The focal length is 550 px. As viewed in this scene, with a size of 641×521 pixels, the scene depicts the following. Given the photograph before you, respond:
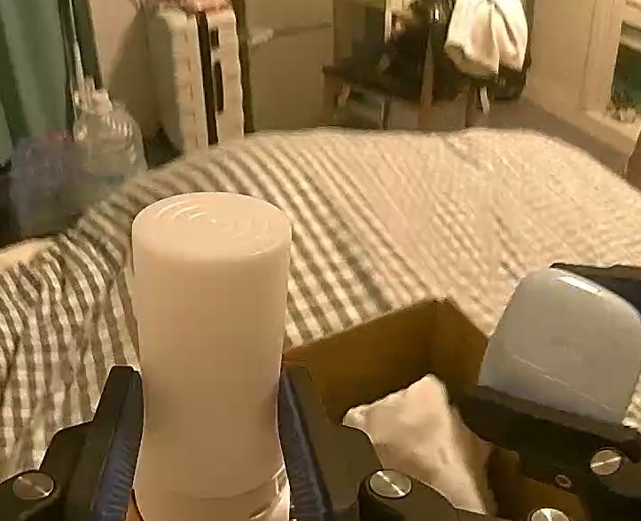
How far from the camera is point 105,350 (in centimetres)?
42.9

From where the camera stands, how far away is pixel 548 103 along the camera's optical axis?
2786mm

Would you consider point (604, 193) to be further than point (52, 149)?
No

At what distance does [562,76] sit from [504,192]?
2331 millimetres

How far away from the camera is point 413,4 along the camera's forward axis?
153.6 centimetres

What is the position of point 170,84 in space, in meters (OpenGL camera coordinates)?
(-0.556, 0.673, -1.951)

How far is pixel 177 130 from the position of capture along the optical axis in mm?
2010

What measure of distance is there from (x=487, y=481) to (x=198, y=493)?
8.54 inches

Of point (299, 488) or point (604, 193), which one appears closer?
point (299, 488)

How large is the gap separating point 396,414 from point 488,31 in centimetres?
141.2

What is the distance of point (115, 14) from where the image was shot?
200.0cm

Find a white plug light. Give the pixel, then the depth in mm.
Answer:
[211,339], 101 mm

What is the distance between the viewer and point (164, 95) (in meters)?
2.040

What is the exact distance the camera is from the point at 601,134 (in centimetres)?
251.5

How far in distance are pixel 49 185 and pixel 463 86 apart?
138.7 cm

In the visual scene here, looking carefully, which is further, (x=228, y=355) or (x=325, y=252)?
(x=325, y=252)

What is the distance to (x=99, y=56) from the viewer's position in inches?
81.34

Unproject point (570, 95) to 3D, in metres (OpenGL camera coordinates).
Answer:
(1.400, 0.859, -2.665)
